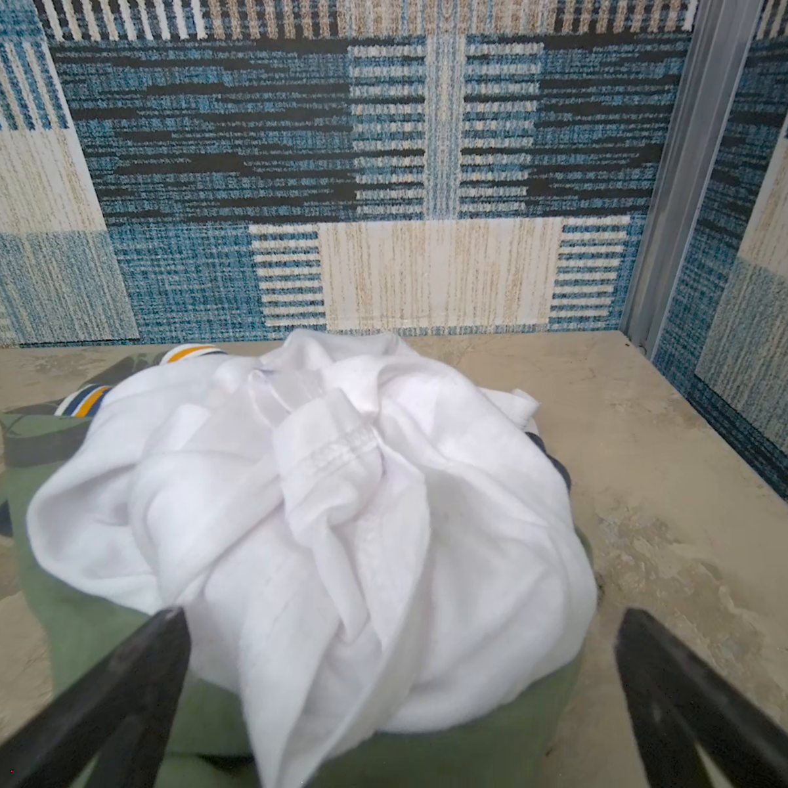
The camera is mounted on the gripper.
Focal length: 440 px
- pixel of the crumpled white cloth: (325, 510)
